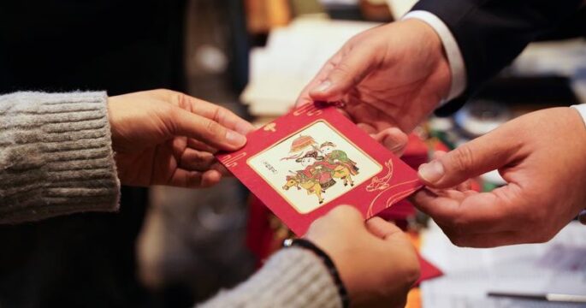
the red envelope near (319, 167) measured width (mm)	102
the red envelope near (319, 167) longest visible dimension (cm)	16.0
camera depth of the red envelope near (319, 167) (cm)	64.0
